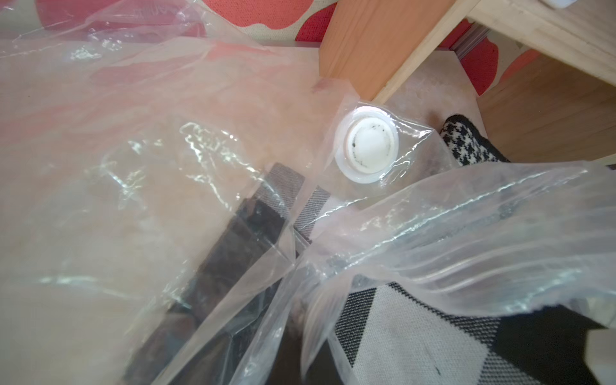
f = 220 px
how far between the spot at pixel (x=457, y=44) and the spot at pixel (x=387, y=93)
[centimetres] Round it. Roughly 52 centimetres.
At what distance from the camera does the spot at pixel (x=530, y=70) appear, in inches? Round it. Approximately 15 inches.
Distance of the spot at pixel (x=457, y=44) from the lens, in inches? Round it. Roughly 21 inches.
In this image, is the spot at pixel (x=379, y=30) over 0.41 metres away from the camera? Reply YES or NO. NO.
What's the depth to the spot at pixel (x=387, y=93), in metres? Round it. 0.19 metres.
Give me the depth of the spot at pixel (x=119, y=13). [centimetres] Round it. Roughly 26 centimetres.
